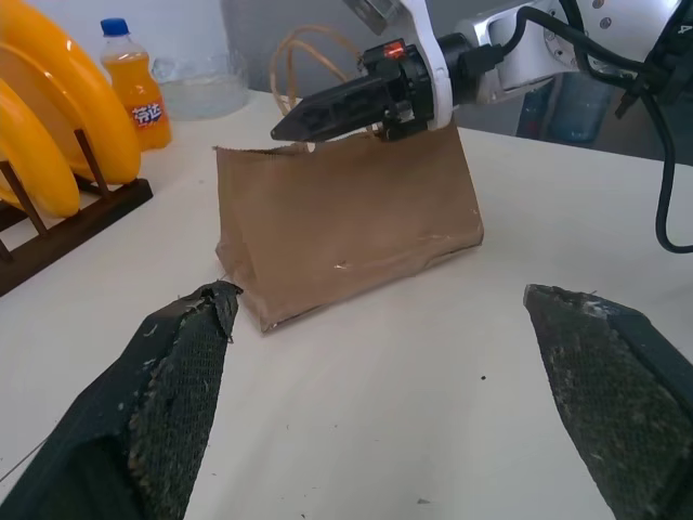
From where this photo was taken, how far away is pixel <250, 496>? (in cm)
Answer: Looks like 23.2 centimeters.
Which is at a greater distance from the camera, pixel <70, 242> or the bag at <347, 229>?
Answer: My answer is pixel <70, 242>.
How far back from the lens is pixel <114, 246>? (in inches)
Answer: It's about 16.4 inches away.
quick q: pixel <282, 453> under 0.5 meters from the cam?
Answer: Yes.
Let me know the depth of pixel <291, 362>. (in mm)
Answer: Looks like 304 millimeters.
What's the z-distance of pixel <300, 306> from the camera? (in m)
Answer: It's about 0.312 meters away.
